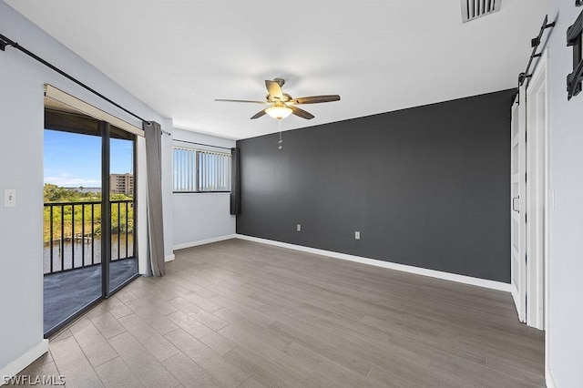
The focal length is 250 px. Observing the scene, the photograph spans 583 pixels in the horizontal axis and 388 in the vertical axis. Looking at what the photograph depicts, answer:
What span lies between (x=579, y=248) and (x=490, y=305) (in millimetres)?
2055

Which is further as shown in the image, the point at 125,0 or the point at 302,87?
the point at 302,87

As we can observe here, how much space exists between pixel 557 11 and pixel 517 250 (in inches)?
90.4

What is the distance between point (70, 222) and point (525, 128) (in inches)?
225

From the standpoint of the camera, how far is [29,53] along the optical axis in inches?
68.4

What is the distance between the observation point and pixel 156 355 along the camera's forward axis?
6.25 feet

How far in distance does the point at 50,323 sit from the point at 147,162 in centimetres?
209

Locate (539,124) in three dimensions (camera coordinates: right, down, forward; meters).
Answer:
(2.09, -0.59, 2.10)

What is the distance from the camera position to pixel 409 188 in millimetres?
3881

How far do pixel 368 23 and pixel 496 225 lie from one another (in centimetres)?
296

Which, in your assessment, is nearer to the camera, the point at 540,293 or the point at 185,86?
the point at 540,293

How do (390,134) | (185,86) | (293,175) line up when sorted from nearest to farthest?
(185,86), (390,134), (293,175)

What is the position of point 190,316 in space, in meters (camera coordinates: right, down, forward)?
(-1.01, 1.22, 2.49)

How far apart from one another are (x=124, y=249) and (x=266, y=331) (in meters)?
3.35

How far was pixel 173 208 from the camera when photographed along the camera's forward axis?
5.13 meters

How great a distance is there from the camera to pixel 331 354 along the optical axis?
1919 millimetres

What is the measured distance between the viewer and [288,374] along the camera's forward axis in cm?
171

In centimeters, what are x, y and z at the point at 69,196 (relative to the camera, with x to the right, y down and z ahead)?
(-307, 3, 345)

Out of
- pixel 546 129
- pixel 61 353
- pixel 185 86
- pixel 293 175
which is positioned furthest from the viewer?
pixel 293 175

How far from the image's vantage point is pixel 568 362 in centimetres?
127

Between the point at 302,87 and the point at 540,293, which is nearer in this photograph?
the point at 540,293

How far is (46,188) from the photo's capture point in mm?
3098

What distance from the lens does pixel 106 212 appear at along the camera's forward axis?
2.87 meters
